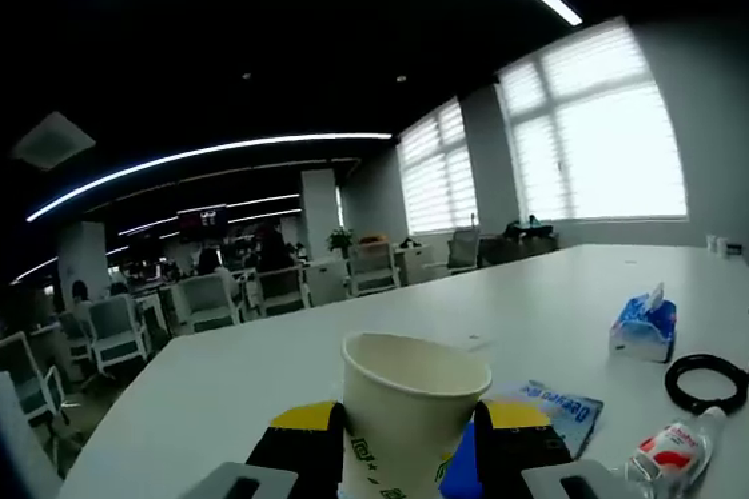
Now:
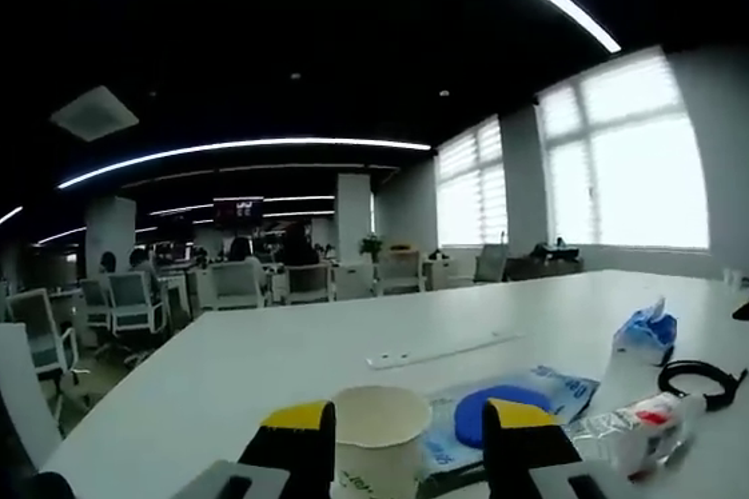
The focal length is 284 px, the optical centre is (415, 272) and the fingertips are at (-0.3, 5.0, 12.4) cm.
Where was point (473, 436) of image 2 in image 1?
[465, 490]
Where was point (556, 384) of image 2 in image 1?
[552, 406]
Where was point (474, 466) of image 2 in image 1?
out of view
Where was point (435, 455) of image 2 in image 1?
out of view
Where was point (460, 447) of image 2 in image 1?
out of view
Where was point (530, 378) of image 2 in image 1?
[522, 397]
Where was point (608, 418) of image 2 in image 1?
[627, 469]
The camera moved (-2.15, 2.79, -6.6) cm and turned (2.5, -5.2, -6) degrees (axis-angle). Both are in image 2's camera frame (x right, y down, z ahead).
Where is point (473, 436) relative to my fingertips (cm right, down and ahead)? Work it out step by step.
Same point in image 1: (465, 490)
Lens distortion: too large to triangulate
Estimated depth ≈ 22.0 cm
Right of the camera ≈ 5.2 cm
Down from the camera ≈ 14.8 cm
Offset = (right, down, depth) - fingertips = (5.2, 14.8, 22.0) - (-0.3, 5.0, 12.4) = (5.5, 9.8, 9.6) cm
Between the fingers? no
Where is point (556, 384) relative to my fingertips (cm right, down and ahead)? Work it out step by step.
Same point in image 1: (552, 406)
Lens distortion: too large to triangulate
Estimated depth ≈ 27.8 cm
Right of the camera ≈ 16.2 cm
Down from the camera ≈ 12.9 cm
Offset = (right, down, depth) - fingertips = (16.2, 12.9, 27.8) - (-0.3, 5.0, 12.4) = (16.5, 7.9, 15.4) cm
Between the fingers? no
